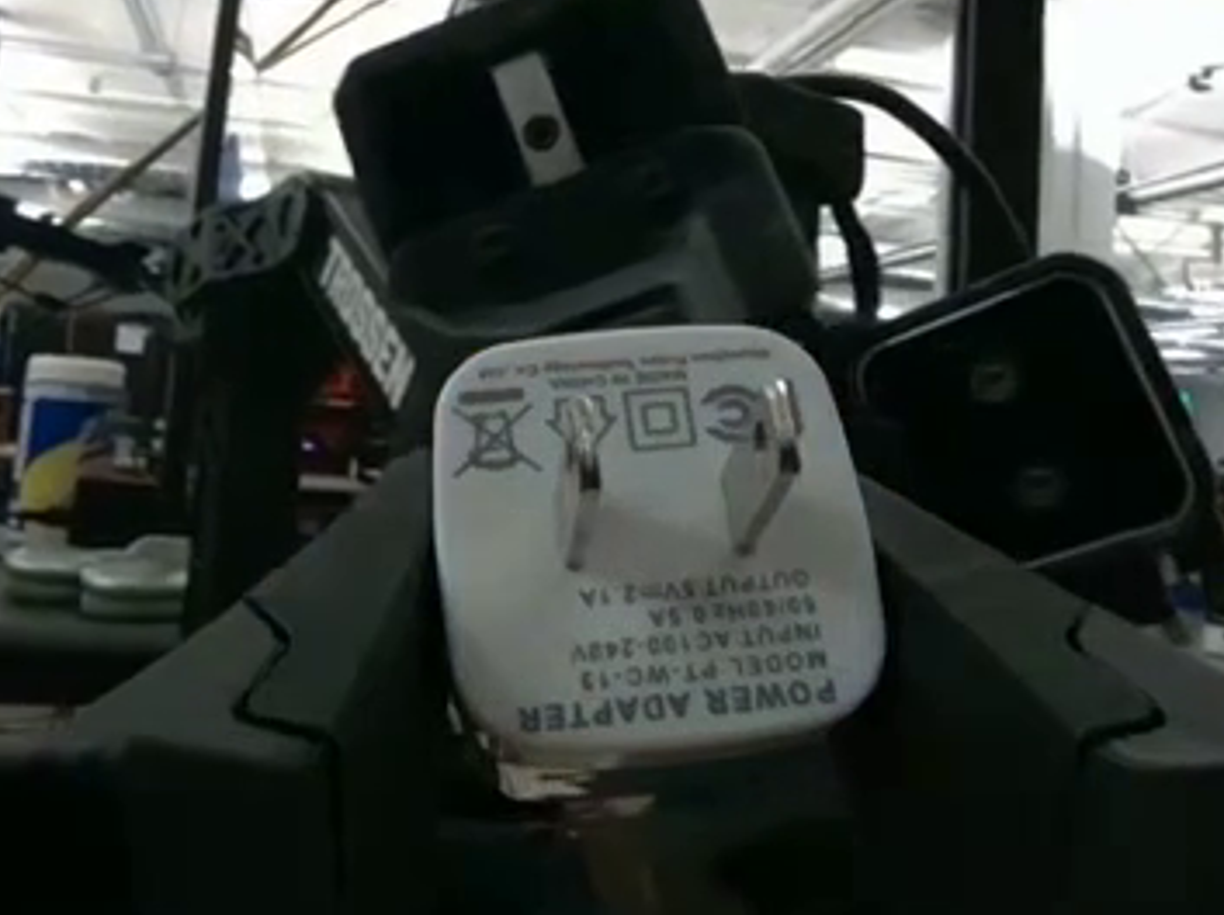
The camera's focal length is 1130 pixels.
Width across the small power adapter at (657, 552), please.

Roughly 3.3 cm.

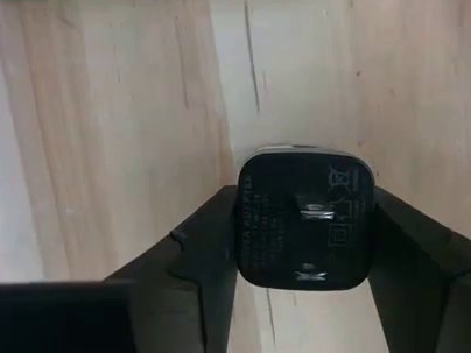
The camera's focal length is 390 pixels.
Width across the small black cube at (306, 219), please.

Roughly 3.2 cm.

